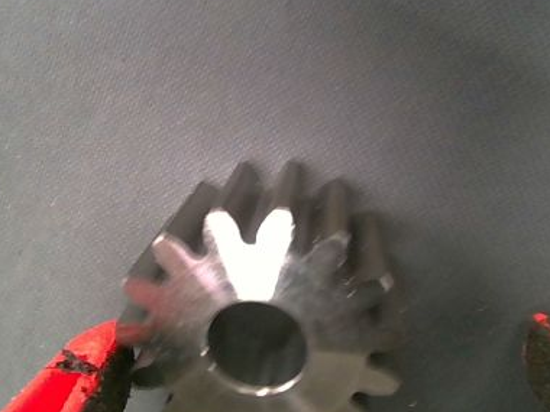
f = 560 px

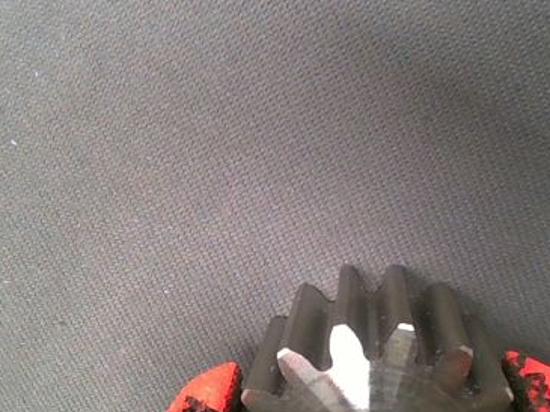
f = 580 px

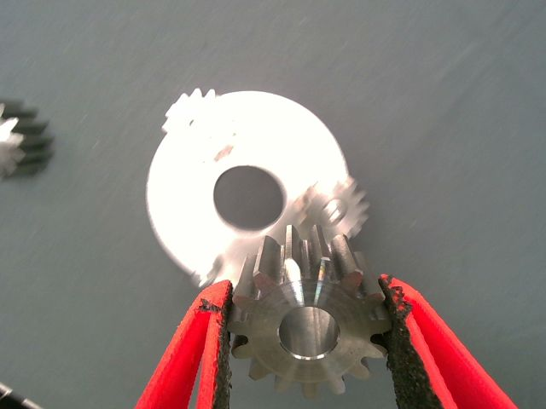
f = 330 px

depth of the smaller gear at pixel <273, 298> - 79 millimetres
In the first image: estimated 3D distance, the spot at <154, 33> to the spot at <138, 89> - 9 millimetres
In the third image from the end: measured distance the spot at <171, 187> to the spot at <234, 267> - 28 millimetres
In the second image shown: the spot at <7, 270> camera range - 110 millimetres
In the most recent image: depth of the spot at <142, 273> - 245 millimetres
